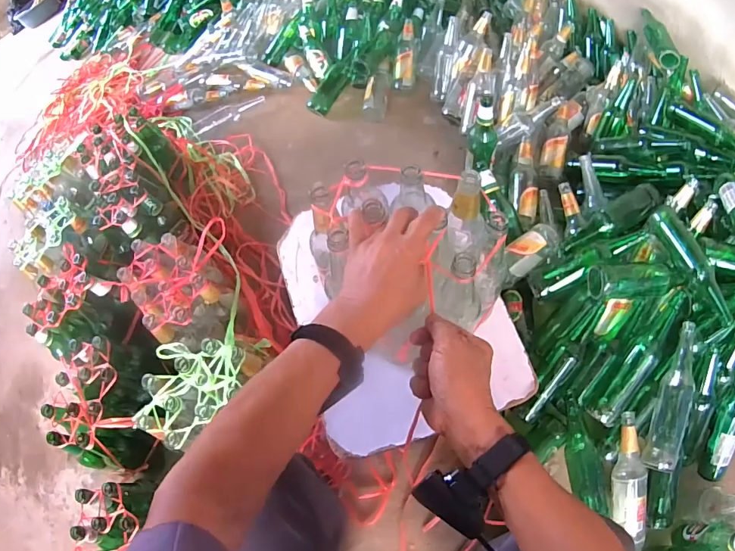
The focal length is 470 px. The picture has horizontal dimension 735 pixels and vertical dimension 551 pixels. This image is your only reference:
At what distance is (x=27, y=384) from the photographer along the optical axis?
102.3 centimetres

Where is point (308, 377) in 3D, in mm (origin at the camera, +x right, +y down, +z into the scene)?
(-49, 83, 376)

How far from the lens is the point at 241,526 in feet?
0.94

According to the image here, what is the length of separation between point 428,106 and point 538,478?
1132mm

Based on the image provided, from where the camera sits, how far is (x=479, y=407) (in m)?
0.38

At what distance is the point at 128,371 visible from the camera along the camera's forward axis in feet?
2.69

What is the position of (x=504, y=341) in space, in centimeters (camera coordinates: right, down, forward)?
(21.8, 10.3, 71.8)

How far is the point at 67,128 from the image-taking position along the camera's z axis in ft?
5.01

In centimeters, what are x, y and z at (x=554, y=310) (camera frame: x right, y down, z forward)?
(37.6, 6.5, 88.8)

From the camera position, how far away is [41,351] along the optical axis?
1035 mm

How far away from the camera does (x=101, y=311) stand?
35.31 inches

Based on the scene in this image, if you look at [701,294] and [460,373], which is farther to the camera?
[701,294]

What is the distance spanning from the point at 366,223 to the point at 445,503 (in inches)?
12.40

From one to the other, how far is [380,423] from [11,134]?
85.86 inches

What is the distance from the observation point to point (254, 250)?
1.07m

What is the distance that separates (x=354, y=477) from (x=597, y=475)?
17.84 inches

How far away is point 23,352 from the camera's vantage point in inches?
41.95

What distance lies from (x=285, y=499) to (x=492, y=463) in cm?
21.1

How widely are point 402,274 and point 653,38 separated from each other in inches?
40.84
